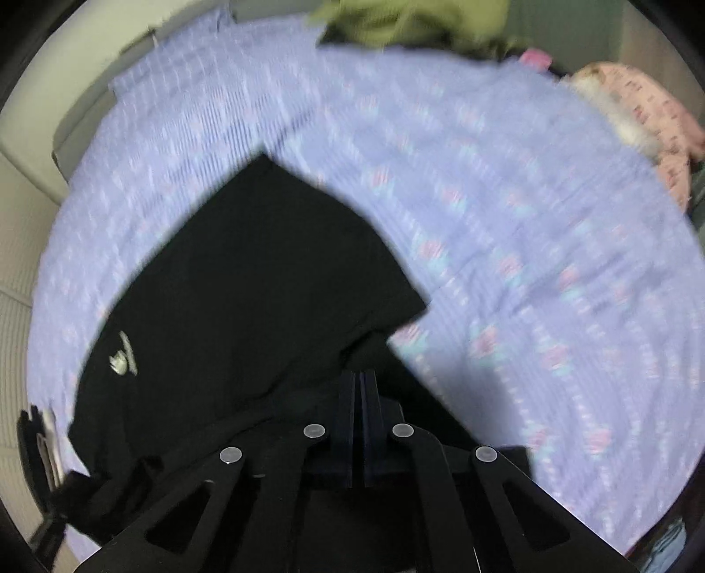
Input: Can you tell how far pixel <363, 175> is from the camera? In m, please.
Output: Approximately 0.242 metres.
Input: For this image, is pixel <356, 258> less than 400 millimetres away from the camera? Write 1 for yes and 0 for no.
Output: 1
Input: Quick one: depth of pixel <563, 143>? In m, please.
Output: Approximately 0.219 metres.
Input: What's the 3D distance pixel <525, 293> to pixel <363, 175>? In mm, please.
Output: Approximately 180 millimetres.
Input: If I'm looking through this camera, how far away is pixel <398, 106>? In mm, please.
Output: Approximately 271 millimetres.
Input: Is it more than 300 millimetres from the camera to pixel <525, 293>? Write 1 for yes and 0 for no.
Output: 0
